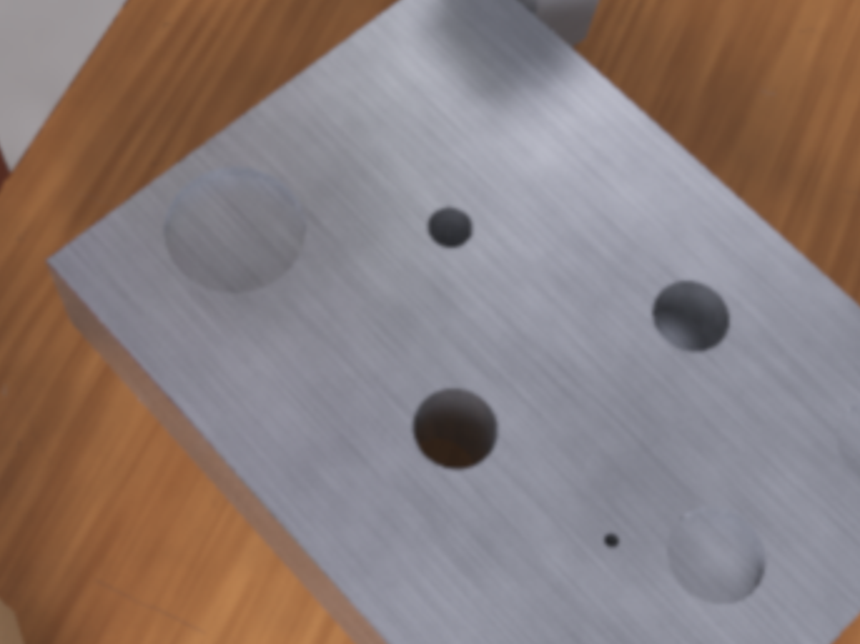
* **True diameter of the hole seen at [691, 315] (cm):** 2.2
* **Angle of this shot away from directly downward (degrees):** 24
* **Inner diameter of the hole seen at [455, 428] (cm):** 2.3
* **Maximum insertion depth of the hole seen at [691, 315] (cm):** 2.1
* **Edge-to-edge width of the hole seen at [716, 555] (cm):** 2.6
